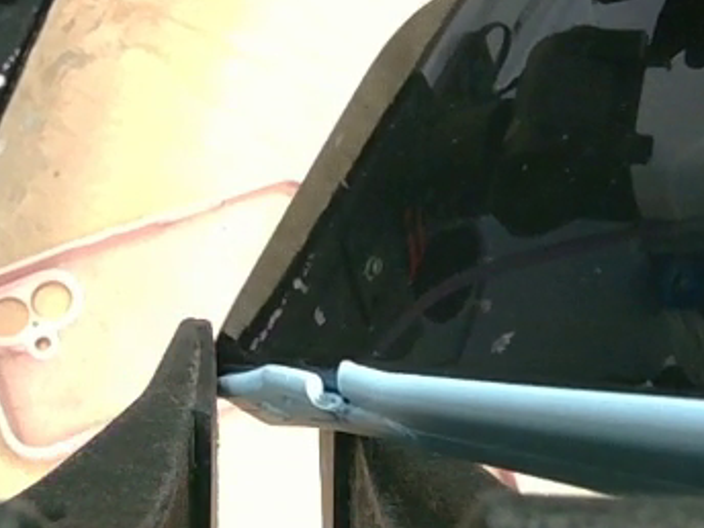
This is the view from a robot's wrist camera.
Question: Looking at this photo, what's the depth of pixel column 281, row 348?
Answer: 0.117 metres.

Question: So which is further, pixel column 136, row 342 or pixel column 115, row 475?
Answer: Pixel column 136, row 342.

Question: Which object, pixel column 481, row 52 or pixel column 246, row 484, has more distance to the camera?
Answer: Pixel column 246, row 484.

